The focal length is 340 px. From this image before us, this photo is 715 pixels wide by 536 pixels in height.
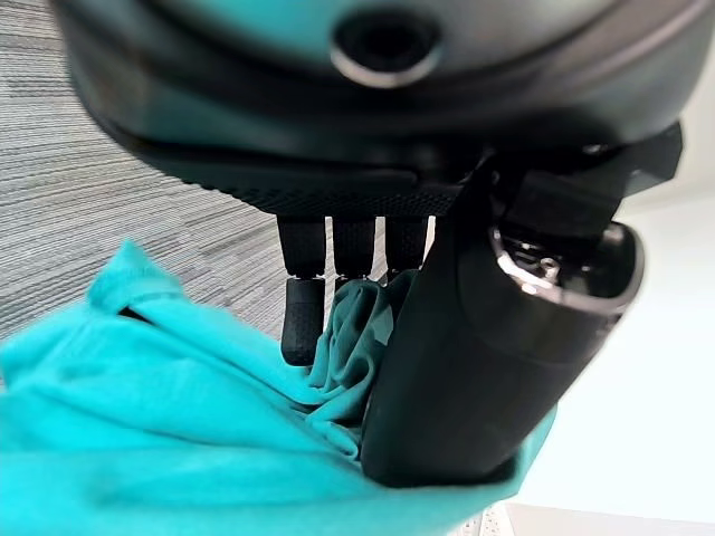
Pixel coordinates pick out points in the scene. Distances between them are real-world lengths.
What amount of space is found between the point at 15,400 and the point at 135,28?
0.201 m

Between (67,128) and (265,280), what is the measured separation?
470 mm

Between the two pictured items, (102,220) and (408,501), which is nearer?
(408,501)

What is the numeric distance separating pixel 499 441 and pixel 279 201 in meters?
0.070

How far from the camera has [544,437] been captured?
0.091 m

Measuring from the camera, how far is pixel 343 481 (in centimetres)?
9.5

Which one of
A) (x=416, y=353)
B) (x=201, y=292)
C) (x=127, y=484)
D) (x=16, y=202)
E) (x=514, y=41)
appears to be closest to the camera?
(x=514, y=41)

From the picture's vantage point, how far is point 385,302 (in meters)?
0.105

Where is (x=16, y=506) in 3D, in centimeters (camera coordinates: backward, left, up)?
(-12.4, 13.7, -8.6)

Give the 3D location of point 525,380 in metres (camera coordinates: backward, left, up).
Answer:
(-0.060, -0.027, -0.018)

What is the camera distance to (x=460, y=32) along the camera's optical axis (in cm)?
4.7

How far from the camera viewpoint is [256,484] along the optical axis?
0.108 m

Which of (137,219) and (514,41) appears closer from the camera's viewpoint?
(514,41)

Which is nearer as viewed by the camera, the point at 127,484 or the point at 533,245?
the point at 533,245

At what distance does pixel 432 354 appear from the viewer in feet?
0.216

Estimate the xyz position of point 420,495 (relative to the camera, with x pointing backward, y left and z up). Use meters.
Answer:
(-0.085, -0.012, -0.054)

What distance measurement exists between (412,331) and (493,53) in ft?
0.160

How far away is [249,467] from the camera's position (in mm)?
110

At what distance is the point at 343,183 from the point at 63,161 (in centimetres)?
74.4

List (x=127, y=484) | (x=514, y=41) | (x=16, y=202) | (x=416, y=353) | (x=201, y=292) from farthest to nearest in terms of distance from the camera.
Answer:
(x=201, y=292)
(x=16, y=202)
(x=127, y=484)
(x=416, y=353)
(x=514, y=41)

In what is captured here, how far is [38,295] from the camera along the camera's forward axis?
1.677 ft

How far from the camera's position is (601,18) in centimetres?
4.5

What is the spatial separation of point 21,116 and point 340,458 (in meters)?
0.767
